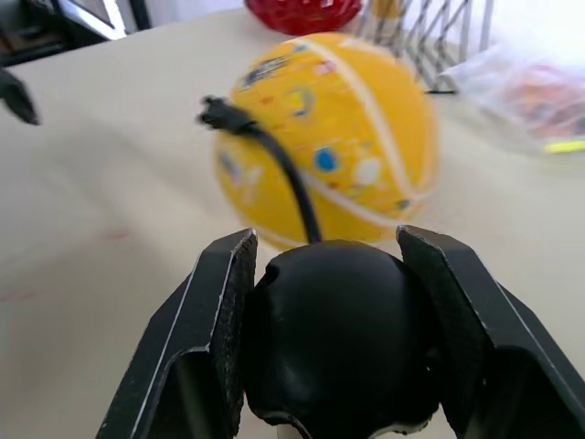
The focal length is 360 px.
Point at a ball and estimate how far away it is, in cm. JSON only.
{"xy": [281, 18], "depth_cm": 69.0}
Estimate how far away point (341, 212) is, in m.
0.235
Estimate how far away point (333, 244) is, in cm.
8.8
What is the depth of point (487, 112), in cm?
45.1
